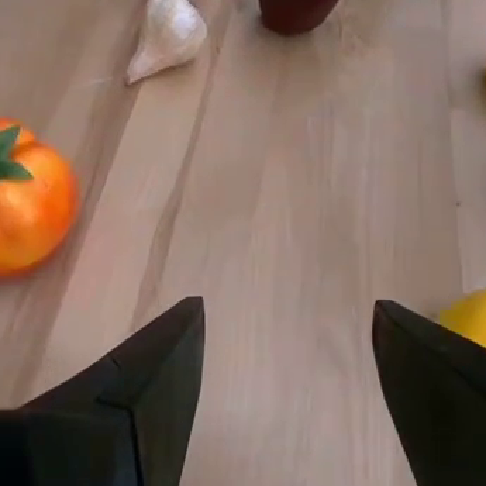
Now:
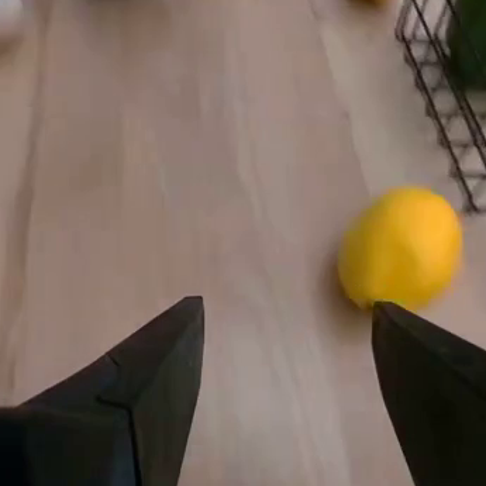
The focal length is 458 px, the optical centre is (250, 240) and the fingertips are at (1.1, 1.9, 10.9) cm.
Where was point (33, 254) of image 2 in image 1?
[170, 264]
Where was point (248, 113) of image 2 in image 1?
[371, 180]
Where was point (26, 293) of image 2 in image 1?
[159, 296]
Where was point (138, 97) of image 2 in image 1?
[281, 142]
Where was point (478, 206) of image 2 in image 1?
out of view
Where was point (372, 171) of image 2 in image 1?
[469, 261]
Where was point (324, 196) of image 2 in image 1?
[421, 276]
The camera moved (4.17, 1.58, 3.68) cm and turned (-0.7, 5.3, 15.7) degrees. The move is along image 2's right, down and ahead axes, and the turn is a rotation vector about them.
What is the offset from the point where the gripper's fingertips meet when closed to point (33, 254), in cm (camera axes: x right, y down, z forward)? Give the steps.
Same point in image 1: (170, 264)
Lens distortion: small
With the camera's turn undone = (170, 264) rotated by (0.7, -5.3, -15.7) degrees = (135, 286)
Disparity in x = 135 − 33 = 102 px
Pixels from centre = 135 − 250 = -115 px
Depth = (focal length × move right − pixels from centre × move ahead) / disparity = (458 × 4.17 − (-115) × 3.68) / 102 = (1909.86 − (-423.2)) / 102 = 2333.06 / 102 = 22.9 cm
Right of the camera = (x − centre x) × depth / focal length = (33 − 250) × 22.9 / 458 = -10.8 cm
Down from the camera = (y − centre y) × depth / focal length = (254 − 240) × 22.9 / 458 = 0.7 cm
Offset = (right, down, depth) − fingertips = (-10.8, 0.7, 22.9) − (1.1, 1.9, 10.9) = (-11.9, -1.2, 12.0) cm
Is that point where the fingertips would close? no
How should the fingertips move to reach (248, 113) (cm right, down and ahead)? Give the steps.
Same point in image 1: (371, 180)
Lens distortion: small
With the camera's turn undone = (371, 180) rotated by (0.7, -5.3, -15.7) degrees = (306, 151)
Disparity in x = 306 − 248 = 58 px
Pixels from centre = 306 − 250 = 56 px
Depth = (focal length × move right − pixels from centre × move ahead) / disparity = (458 × 4.17 − 56 × 3.68) / 58 = (1909.86 − 206.08) / 58 = 1703.78 / 58 = 29.4 cm
Right of the camera = (x − centre x) × depth / focal length = (248 − 250) × 29.4 / 458 = -0.1 cm
Down from the camera = (y − centre y) × depth / focal length = (113 − 240) × 29.4 / 458 = -8.2 cm
Offset = (right, down, depth) − fingertips = (-0.1, -8.2, 29.4) − (1.1, 1.9, 10.9) = (-1.2, -10.1, 18.5) cm
Is that point where the fingertips would close? no
